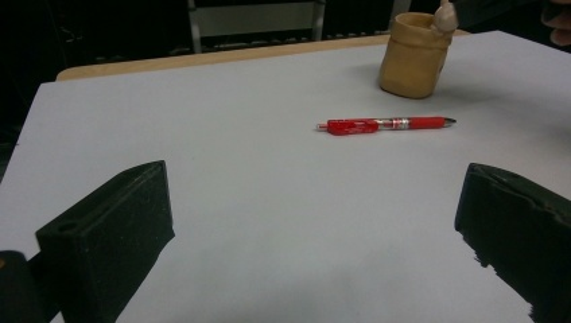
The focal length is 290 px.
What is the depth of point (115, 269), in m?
0.066
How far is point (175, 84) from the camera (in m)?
0.355
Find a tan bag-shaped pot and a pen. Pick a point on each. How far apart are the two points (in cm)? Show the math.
Tan bag-shaped pot: at (416, 47), depth ≈ 32.2 cm
Pen: at (341, 127), depth ≈ 28.4 cm
Offset across the image ≈ 13.0 cm
Depth offset = 32.2 - 28.4 = 3.8 cm
Distance = √(offset across the image² + depth offset²) = √(13.0² + 3.8²) = 13.5 cm
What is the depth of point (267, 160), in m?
0.253
